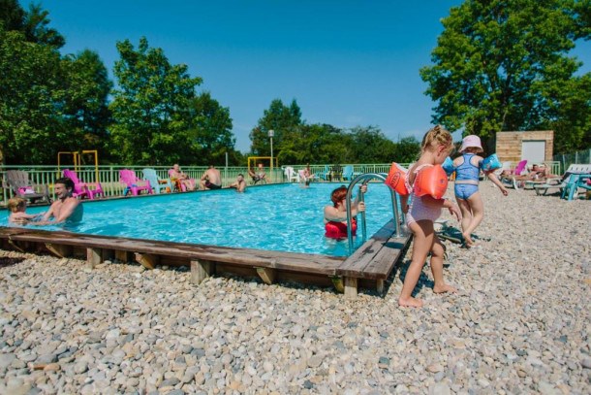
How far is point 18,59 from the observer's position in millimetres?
18438

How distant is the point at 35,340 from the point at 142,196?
36.8 feet

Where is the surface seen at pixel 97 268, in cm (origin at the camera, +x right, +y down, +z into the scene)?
(-242, 86, 443)

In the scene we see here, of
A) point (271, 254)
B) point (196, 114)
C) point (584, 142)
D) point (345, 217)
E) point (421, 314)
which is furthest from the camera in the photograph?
point (196, 114)

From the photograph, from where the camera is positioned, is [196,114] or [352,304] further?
[196,114]

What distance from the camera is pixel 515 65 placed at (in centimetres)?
2595

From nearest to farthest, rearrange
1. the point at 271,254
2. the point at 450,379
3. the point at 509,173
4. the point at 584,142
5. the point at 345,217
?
1. the point at 450,379
2. the point at 271,254
3. the point at 345,217
4. the point at 509,173
5. the point at 584,142

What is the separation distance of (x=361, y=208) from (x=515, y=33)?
26768 mm

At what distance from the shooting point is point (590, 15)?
25844 millimetres

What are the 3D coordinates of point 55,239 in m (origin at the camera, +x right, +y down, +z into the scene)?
(-3.10, 0.54, 4.69)

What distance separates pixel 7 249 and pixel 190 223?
463 centimetres

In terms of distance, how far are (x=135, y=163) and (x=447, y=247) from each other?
2870 cm

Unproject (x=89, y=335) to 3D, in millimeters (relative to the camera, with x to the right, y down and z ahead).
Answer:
(-1572, 1050, 2771)

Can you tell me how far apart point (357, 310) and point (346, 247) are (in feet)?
10.6

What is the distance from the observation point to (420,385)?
212cm

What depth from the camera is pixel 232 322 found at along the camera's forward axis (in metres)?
2.99

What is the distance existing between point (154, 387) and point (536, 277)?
3.86m

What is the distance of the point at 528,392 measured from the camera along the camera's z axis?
200 centimetres

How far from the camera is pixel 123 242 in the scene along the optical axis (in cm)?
449

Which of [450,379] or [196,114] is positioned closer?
[450,379]

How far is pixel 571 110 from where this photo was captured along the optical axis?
83.3 ft

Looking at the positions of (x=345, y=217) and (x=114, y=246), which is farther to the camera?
(x=345, y=217)

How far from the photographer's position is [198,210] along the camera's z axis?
1209 centimetres
